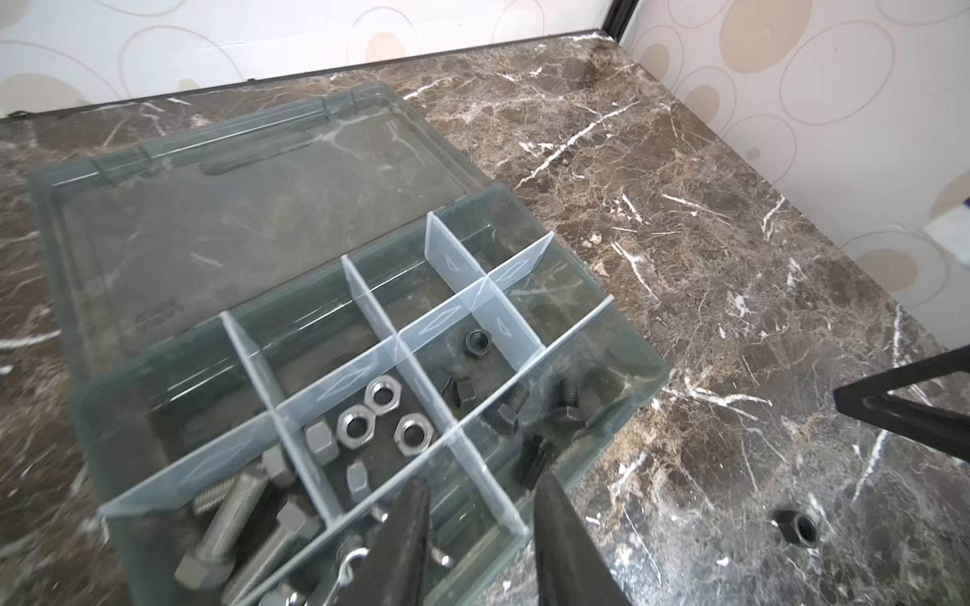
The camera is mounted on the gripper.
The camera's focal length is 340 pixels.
Determine how far the end effector tips are from the organiser box at pixel (100, 436).
8.1 inches

